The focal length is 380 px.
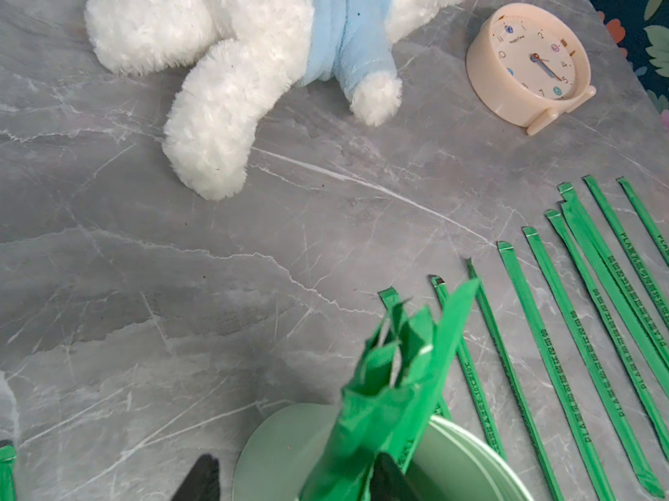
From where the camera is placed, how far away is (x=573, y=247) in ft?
1.297

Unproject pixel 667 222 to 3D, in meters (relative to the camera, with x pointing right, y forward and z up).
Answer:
(0.363, 0.452, 0.028)

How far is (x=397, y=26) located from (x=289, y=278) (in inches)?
8.65

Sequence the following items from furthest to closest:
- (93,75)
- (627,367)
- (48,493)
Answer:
(627,367), (93,75), (48,493)

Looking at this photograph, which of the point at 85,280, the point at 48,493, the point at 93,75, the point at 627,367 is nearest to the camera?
the point at 48,493

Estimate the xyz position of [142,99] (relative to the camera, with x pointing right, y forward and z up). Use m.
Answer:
(-0.164, 0.310, 0.120)

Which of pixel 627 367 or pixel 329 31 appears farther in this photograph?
pixel 627 367

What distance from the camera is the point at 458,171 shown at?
0.386 metres

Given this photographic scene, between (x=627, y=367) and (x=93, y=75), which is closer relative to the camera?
(x=93, y=75)

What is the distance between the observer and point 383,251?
1.086 ft

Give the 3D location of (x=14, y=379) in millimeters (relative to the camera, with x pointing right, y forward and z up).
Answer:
(-204, 222, -77)

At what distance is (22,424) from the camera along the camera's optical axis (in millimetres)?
216

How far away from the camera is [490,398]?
316 mm

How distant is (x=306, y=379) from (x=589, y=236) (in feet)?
1.062

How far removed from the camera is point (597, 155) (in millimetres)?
455

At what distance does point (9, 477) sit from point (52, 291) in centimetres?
10.7

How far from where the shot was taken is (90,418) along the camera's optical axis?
22.8 centimetres

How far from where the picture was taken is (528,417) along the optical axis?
31.8 cm

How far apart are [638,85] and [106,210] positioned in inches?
24.95

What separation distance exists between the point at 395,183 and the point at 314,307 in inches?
5.44

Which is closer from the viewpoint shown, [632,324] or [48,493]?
[48,493]

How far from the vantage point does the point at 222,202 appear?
11.86 inches

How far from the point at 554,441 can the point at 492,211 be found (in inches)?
7.57
